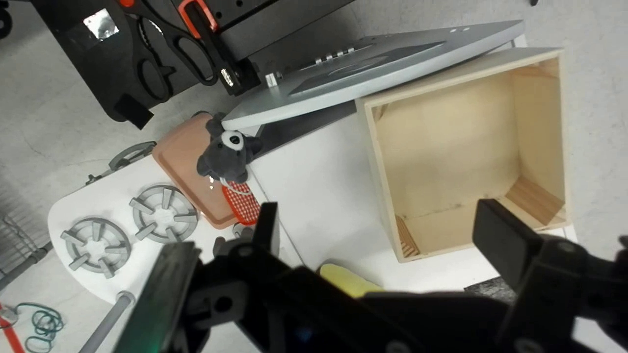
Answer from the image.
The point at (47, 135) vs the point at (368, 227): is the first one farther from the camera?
yes
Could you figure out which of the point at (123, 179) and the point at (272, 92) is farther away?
It would be the point at (123, 179).
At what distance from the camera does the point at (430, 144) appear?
The camera is 310 millimeters from the point at (430, 144).
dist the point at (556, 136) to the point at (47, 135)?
roughly 1399 millimeters
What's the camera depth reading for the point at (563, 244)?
That's 116 millimeters.
